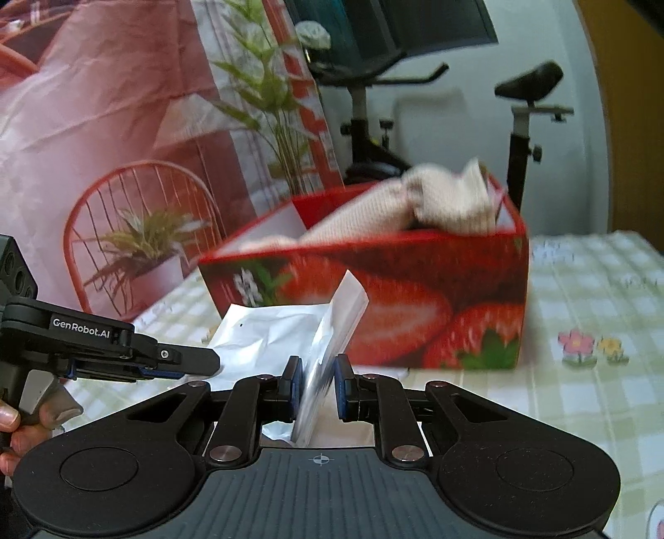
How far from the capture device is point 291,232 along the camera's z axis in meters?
0.47

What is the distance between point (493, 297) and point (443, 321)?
46mm

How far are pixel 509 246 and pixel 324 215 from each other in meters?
0.33

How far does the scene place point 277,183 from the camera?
2.972 feet

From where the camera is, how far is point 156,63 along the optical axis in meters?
0.55

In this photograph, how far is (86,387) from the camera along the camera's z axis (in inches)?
15.06

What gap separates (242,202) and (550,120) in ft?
3.77

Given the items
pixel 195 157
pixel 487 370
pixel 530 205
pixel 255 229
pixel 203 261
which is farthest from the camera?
pixel 530 205

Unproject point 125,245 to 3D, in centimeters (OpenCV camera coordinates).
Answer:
(-44.3, -10.2, 60.6)

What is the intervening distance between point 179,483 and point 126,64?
86.2cm

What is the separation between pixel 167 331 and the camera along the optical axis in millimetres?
480

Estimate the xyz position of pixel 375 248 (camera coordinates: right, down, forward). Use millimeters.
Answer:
(42, -30, 225)

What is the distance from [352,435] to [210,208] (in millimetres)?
699

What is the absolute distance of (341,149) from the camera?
1176mm

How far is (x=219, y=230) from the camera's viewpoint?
793 mm

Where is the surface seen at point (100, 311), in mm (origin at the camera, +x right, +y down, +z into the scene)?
(-498, 51, 579)

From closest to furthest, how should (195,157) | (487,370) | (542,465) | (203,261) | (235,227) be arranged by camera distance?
1. (542,465)
2. (487,370)
3. (203,261)
4. (195,157)
5. (235,227)

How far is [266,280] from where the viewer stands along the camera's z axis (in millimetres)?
285

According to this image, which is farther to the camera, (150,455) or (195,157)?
(195,157)

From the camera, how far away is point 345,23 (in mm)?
1200

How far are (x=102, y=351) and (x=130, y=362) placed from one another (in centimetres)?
2.3

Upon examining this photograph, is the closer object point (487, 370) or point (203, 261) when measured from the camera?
point (487, 370)

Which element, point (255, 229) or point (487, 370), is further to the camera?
point (255, 229)
